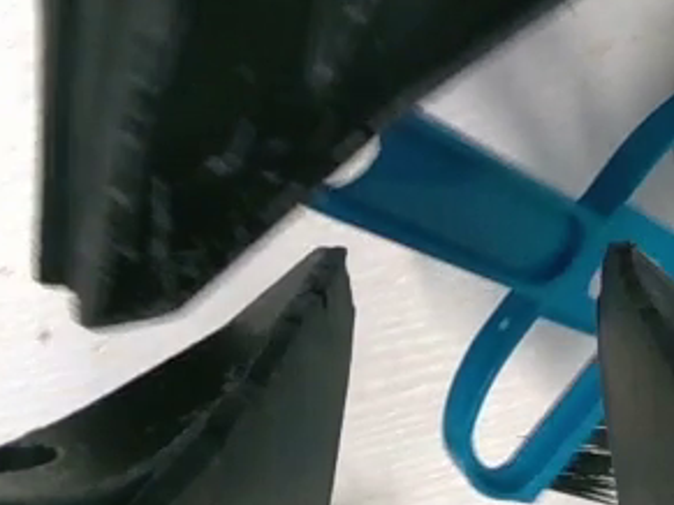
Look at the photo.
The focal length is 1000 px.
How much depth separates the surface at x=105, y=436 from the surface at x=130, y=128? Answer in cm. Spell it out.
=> two centimetres
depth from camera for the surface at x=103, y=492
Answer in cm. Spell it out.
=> six centimetres
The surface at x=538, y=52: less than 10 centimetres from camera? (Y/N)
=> N
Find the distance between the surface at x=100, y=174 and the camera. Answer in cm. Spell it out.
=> eleven centimetres
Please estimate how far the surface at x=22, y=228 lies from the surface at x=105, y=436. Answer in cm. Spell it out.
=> eighteen centimetres
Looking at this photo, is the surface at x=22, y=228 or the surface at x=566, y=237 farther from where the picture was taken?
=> the surface at x=22, y=228
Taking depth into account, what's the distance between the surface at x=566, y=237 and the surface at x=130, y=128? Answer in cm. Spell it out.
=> nine centimetres
